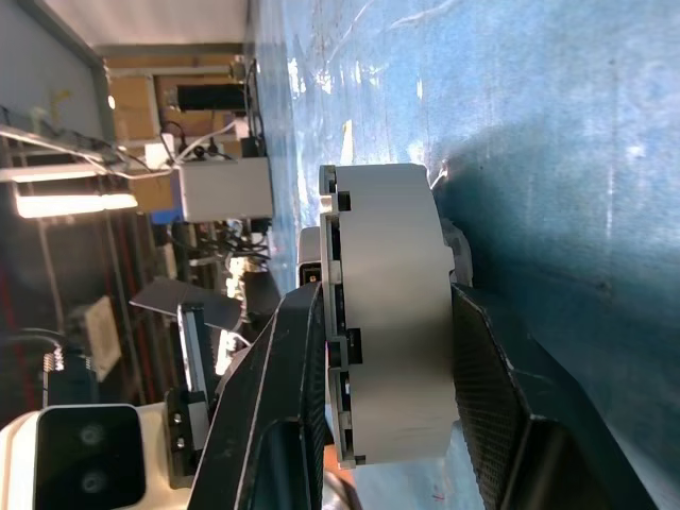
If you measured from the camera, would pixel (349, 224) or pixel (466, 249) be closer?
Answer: pixel (349, 224)
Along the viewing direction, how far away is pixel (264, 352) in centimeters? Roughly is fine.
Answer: 7
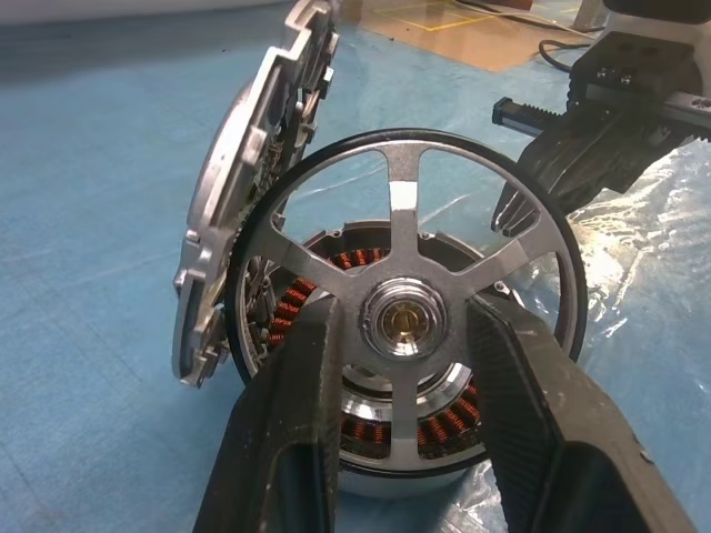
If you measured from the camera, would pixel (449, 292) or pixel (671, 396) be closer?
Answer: pixel (449, 292)
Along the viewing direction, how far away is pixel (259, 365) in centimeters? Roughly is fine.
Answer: 10
